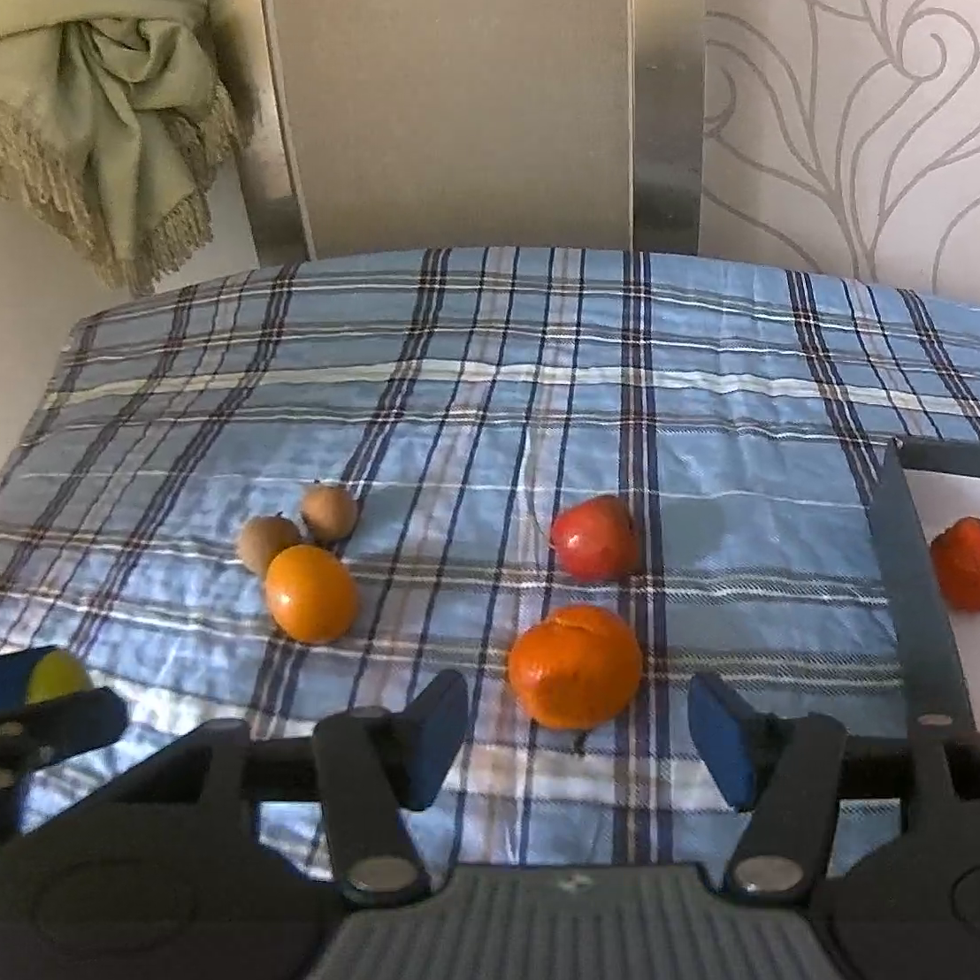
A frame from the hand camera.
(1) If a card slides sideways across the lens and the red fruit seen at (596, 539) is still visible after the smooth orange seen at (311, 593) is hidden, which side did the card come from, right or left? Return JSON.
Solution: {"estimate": "left"}
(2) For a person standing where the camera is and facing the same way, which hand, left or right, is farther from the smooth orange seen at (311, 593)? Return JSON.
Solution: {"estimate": "right"}
